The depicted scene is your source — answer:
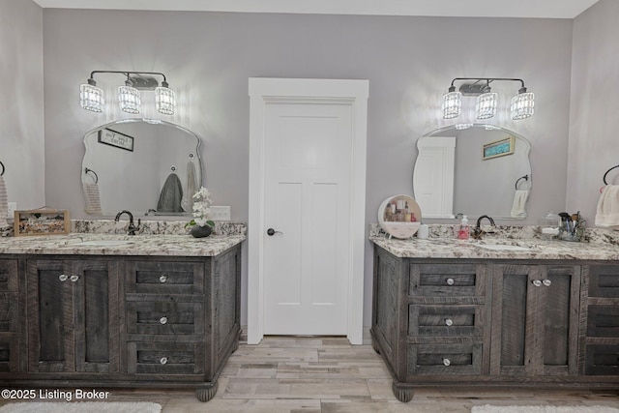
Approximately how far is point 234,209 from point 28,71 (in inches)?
79.7

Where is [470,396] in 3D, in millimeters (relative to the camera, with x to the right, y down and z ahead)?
(1078, 1269, 1960)

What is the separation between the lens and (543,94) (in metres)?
2.58

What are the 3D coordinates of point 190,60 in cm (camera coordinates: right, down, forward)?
(-104, -127, 255)

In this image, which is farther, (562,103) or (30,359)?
(562,103)

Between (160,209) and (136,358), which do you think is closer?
(136,358)

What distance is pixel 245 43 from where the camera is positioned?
255 centimetres

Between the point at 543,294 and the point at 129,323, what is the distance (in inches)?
103

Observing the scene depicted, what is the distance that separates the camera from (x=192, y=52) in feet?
8.36

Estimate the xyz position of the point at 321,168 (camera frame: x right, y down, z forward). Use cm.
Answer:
(11, -34, 266)

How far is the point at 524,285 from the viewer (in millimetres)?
1870

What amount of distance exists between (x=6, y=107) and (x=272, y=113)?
205cm

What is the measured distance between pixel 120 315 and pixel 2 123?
1.82m

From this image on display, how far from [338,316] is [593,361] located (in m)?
1.77

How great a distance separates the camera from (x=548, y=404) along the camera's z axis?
1.89m

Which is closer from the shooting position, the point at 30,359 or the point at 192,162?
the point at 30,359

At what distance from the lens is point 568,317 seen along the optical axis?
1.87m

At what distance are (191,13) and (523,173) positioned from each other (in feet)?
10.6

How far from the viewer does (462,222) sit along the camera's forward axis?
249 cm

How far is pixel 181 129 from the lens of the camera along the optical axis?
8.36 ft

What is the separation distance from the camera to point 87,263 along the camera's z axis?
182 cm
